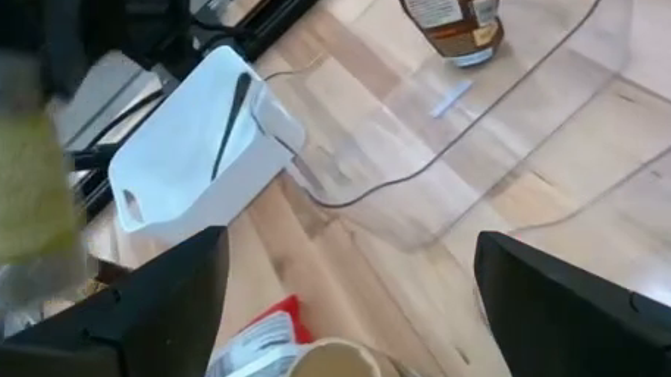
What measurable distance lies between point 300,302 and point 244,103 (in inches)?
9.59

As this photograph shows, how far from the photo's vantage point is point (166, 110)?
53.1cm

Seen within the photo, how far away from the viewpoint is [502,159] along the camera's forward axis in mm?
368

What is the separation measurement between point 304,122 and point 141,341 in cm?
45.4

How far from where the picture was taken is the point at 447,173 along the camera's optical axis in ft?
1.27

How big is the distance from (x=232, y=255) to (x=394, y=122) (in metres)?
0.20

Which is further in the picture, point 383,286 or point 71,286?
point 383,286

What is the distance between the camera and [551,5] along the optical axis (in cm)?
40.8

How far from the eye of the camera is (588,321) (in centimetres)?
7.2

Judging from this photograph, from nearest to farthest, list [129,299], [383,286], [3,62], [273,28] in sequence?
[129,299] → [3,62] → [383,286] → [273,28]

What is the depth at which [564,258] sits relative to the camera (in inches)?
12.37

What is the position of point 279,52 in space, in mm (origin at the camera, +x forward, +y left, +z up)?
(599, 72, 174)

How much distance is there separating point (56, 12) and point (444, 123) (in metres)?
0.31

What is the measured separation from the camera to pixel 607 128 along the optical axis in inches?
13.29

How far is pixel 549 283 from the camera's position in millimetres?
81

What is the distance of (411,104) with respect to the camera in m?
0.44

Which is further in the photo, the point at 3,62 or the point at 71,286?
the point at 71,286

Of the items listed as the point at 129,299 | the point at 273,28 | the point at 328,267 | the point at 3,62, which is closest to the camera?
the point at 129,299

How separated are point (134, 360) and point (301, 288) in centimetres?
35.6

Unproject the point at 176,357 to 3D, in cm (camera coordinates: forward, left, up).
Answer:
(7.6, 2.6, -2.7)

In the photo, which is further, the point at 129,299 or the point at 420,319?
the point at 420,319

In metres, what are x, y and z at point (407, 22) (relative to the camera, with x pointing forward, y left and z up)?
(0.496, -0.075, 0.174)
